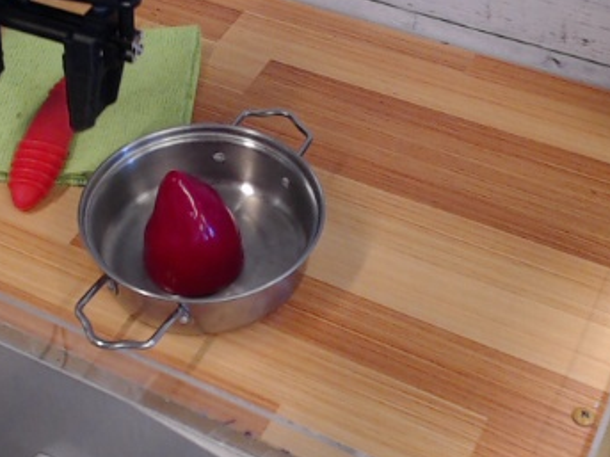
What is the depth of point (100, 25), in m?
0.428
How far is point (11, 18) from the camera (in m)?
0.446
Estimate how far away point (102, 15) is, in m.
0.429
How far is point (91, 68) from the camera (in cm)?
43.1
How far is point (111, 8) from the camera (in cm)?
43.3
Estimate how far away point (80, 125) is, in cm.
45.6
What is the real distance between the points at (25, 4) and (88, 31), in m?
0.037
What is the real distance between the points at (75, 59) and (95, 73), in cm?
1.0
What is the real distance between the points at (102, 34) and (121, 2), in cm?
1.7
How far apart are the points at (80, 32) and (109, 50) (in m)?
0.015
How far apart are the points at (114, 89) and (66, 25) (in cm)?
4.1
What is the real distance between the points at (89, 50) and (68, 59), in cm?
1.3
